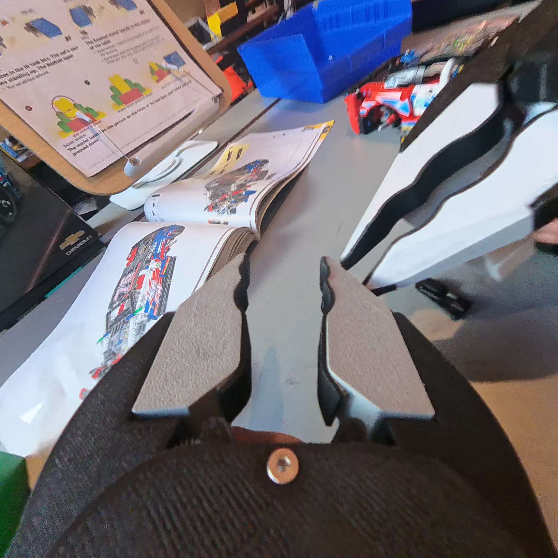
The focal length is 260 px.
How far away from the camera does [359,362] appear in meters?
0.074

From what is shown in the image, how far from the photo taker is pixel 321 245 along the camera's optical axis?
25.1 centimetres

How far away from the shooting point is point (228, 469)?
49 mm

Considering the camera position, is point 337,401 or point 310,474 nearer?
point 310,474

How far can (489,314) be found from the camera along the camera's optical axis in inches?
6.23

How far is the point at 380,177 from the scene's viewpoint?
0.929 ft

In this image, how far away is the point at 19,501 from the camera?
0.184 meters

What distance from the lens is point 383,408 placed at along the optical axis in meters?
0.062

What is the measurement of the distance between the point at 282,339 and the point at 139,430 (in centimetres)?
14.7

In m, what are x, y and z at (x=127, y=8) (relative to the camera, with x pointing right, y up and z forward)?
(-0.238, 0.428, 0.429)

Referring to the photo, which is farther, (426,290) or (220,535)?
(426,290)

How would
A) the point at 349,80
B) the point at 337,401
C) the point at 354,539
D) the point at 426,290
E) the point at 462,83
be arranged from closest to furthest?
1. the point at 354,539
2. the point at 337,401
3. the point at 462,83
4. the point at 426,290
5. the point at 349,80

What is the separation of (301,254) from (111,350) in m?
0.196

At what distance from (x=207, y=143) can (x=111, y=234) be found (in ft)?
0.919

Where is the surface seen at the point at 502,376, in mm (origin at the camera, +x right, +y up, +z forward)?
(120, -52, 137)

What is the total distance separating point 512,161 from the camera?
0.310 ft

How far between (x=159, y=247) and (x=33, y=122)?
10.36 inches

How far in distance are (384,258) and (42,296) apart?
0.502m

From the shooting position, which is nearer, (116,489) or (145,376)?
(116,489)

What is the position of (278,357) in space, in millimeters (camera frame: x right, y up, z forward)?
(0, -58, 193)

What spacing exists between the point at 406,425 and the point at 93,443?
0.069 meters

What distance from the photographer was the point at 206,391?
6.7cm

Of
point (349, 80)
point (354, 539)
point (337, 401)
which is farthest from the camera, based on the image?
point (349, 80)
